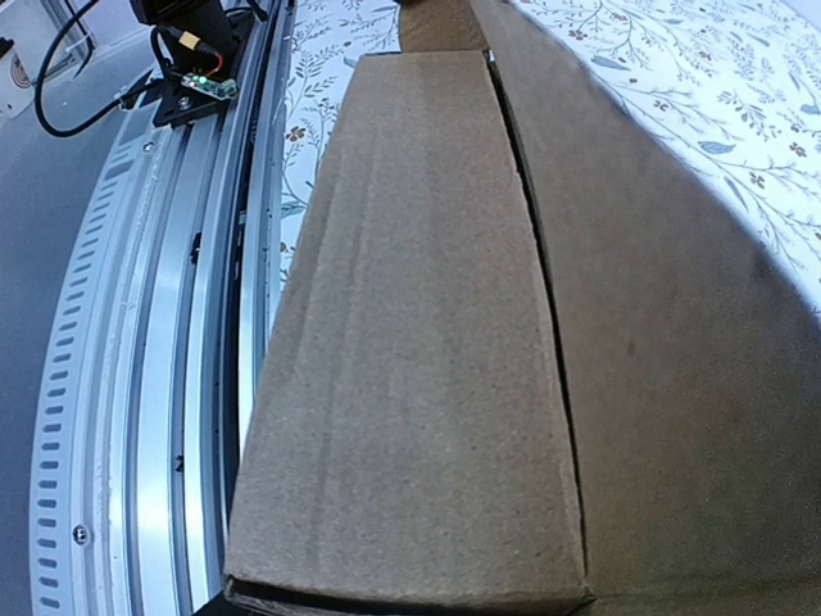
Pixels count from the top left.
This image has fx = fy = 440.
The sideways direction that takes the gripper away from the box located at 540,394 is left.
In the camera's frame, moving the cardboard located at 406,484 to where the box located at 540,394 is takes 0.022 meters to the right, 0.011 meters up and 0.010 meters forward.
